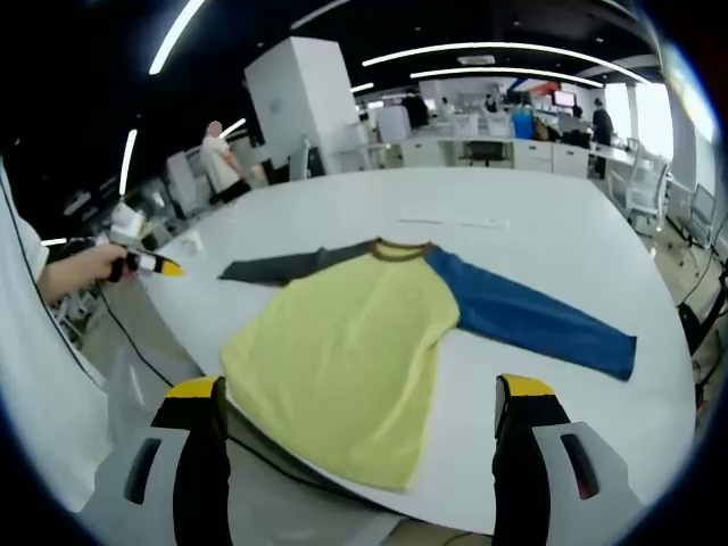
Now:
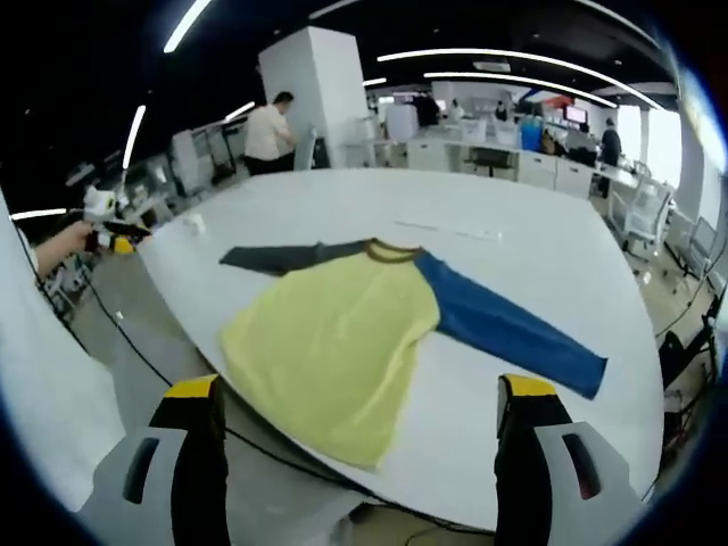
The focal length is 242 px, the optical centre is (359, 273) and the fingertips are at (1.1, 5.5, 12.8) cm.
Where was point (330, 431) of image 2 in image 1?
[349, 453]
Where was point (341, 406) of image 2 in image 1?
[359, 423]
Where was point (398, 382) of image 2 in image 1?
[420, 390]
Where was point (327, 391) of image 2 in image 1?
[341, 408]
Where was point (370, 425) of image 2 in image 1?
[392, 442]
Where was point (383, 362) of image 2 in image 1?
[402, 369]
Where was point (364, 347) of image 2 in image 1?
[379, 354]
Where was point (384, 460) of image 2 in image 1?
[413, 480]
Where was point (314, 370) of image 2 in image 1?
[325, 385]
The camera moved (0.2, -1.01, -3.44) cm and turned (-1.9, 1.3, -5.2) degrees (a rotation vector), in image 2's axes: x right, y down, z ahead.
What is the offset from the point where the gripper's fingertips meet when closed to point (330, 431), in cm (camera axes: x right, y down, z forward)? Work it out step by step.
Same point in image 1: (349, 453)
Lens distortion: too large to triangulate
Estimated depth ~ 25.1 cm
Right of the camera ~ -3.6 cm
Down from the camera ~ 19.6 cm
Offset = (right, down, depth) - fingertips = (-3.6, 19.6, 25.1) - (1.1, 5.5, 12.8) = (-4.7, 14.1, 12.3) cm
If I closed now, would that point be between the fingertips? no
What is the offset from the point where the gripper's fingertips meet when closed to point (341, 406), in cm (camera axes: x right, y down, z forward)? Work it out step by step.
Same point in image 1: (359, 423)
Lens distortion: too large to triangulate
Estimated depth ~ 27.9 cm
Right of the camera ~ -2.3 cm
Down from the camera ~ 17.3 cm
Offset = (right, down, depth) - fingertips = (-2.3, 17.3, 27.9) - (1.1, 5.5, 12.8) = (-3.4, 11.8, 15.1) cm
If I closed now, would that point be between the fingertips? no
